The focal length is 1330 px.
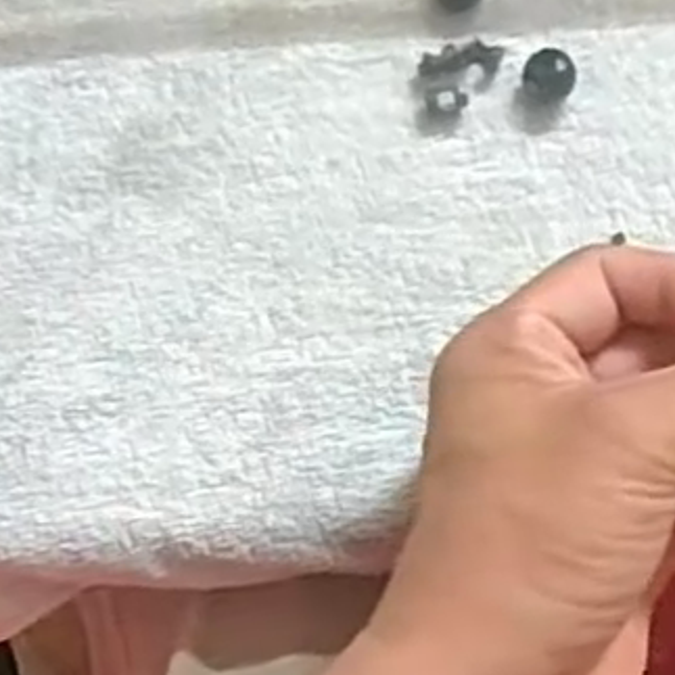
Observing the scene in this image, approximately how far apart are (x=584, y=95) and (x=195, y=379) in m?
0.147

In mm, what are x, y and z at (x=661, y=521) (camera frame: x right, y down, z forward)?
(69, 39, 286)

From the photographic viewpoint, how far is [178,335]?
15.19 inches

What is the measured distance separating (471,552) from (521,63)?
0.182 m

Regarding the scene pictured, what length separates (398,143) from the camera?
40.3 cm

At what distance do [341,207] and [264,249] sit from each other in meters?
0.026

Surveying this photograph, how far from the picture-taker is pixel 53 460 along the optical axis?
14.73 inches

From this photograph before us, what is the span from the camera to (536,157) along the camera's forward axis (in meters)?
0.402

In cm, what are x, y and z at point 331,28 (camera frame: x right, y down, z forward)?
(-0.2, -9.6, 41.4)

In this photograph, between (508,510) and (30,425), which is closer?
(508,510)

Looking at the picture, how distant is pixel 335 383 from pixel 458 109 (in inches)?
3.63

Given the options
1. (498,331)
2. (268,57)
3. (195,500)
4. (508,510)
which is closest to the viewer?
(508,510)

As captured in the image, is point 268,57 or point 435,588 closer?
point 435,588

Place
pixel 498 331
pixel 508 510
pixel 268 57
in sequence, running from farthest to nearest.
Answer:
1. pixel 268 57
2. pixel 498 331
3. pixel 508 510

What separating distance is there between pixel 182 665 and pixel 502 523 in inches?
5.89

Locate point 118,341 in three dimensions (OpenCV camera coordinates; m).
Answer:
(-0.064, 0.001, 0.385)

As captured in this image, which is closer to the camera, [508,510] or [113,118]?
[508,510]

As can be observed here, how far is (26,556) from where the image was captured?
369mm

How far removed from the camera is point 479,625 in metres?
0.280

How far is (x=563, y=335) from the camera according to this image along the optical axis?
327 millimetres

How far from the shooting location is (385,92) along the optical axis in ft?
1.339

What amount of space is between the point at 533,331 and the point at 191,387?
0.107m

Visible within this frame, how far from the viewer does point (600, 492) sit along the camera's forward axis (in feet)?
0.921
